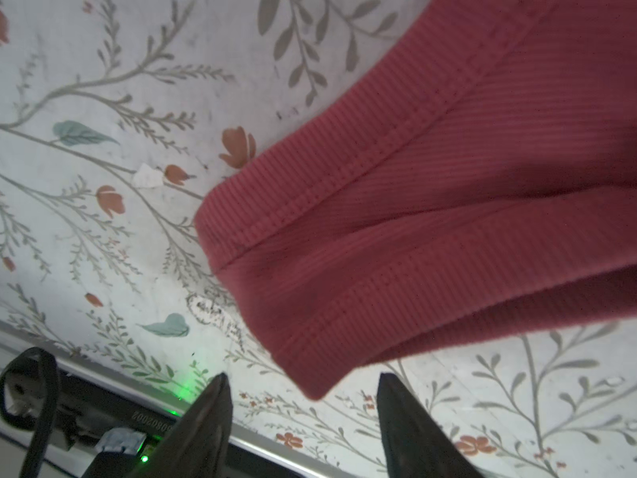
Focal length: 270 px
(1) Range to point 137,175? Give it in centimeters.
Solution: Close to 9.1cm.
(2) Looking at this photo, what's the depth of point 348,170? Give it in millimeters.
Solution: Its depth is about 73mm.
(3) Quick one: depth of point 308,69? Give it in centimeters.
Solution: That's 7.0cm.
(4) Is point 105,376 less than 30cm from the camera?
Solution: yes
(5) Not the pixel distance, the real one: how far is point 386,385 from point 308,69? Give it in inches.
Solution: 3.4in
